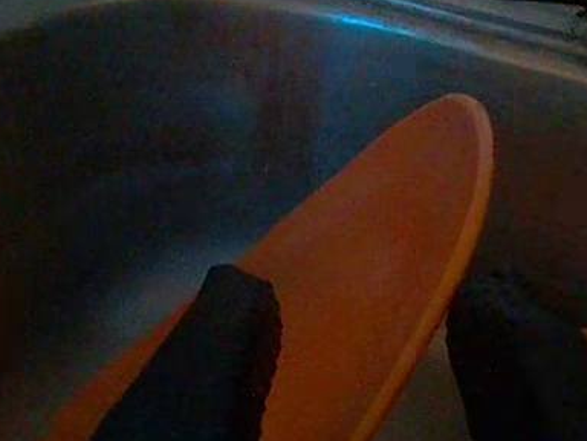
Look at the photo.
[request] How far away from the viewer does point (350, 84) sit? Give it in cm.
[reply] 30.2
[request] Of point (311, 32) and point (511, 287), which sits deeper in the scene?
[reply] point (311, 32)
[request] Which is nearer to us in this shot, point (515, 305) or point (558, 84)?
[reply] point (515, 305)
